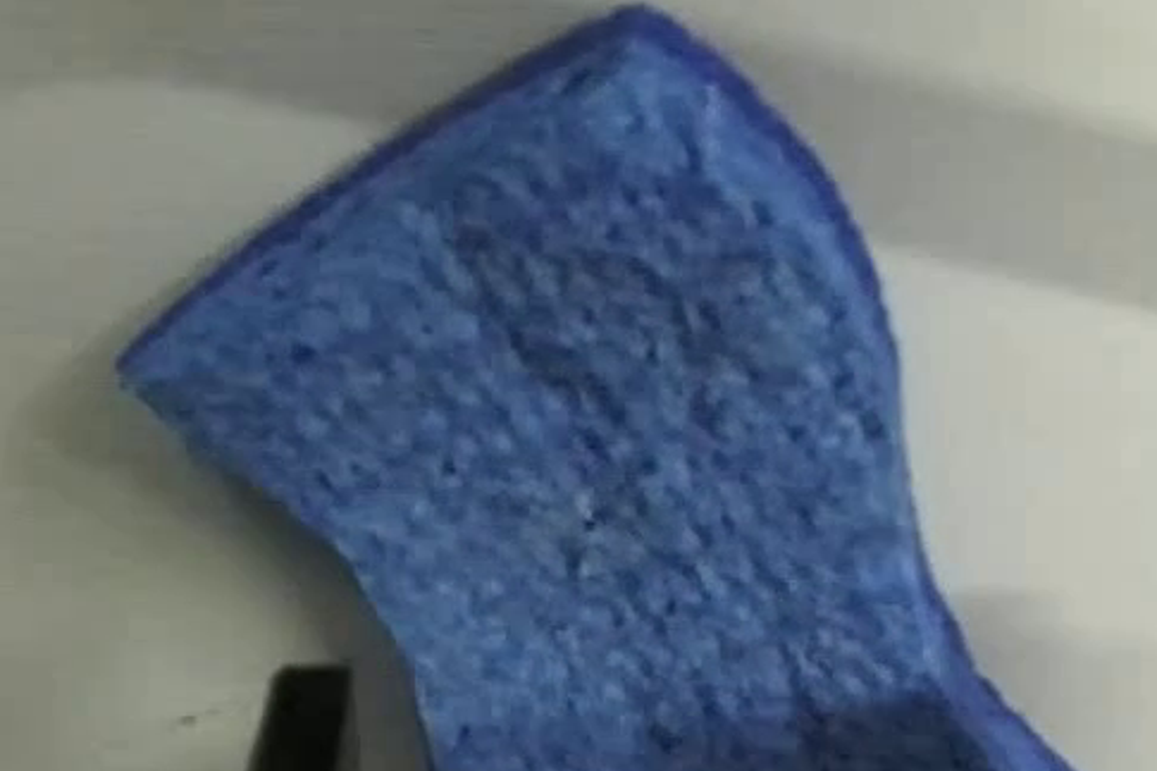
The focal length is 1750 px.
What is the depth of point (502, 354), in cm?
17.4
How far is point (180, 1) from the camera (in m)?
0.18
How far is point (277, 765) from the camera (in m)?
0.14
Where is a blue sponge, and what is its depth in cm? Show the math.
Position in the image: (626, 523)
Endpoints: (427, 722), (900, 413)
Size in pixels = sqrt((900 - 427)^2 + (722 - 413)^2) = 565 px
Physical size: about 6.1 cm
Depth = focal length * physical size / size in pixels = 1750 * 6.1 / 565 = 18.9 cm
